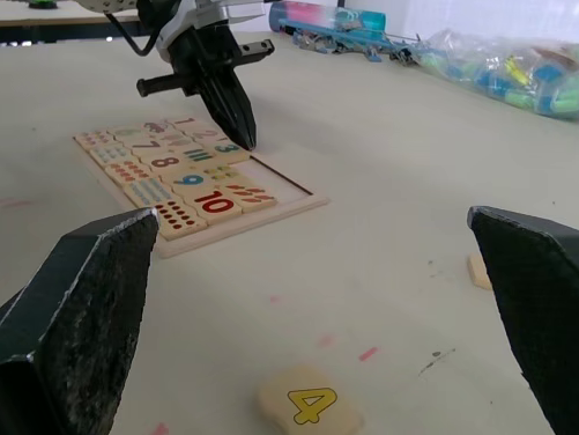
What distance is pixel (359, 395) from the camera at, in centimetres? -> 18.6 cm.
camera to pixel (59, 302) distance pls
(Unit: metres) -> 0.061 m.
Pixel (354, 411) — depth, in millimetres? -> 179 mm.
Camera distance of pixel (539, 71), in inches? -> 22.4 in.
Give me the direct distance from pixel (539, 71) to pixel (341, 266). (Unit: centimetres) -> 47.2 cm.
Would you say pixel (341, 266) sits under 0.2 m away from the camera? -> No.
